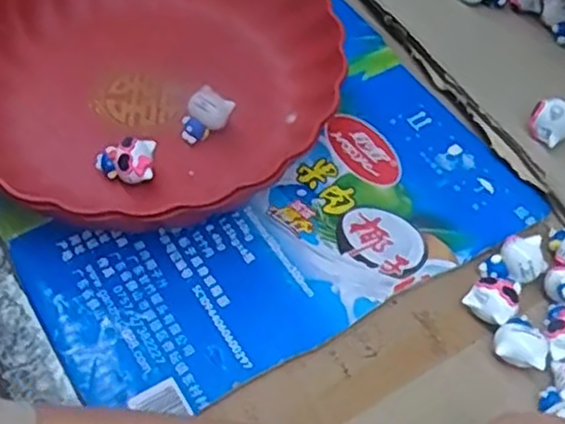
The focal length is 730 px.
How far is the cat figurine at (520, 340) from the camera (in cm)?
37.5
